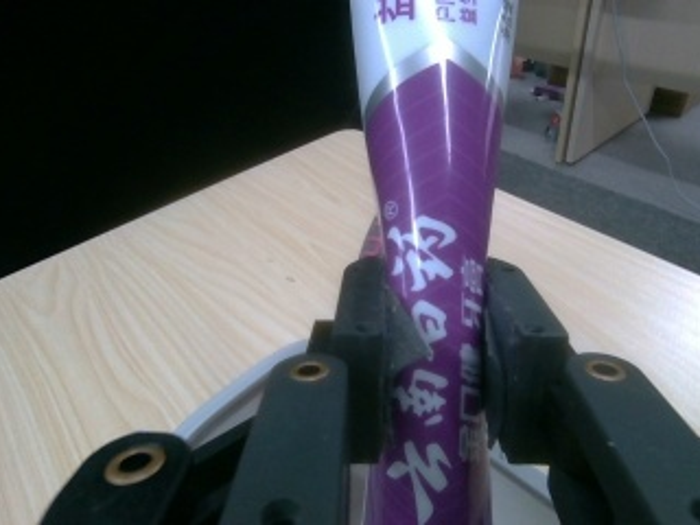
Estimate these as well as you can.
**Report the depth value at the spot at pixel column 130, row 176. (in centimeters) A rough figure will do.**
51

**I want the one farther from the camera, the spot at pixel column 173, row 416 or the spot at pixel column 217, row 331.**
spot at pixel column 217, row 331

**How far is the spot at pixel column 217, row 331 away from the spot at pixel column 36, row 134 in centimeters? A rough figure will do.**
27

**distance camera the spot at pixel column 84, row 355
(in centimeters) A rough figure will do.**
34

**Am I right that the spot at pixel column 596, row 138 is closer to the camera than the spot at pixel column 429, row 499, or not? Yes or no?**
No

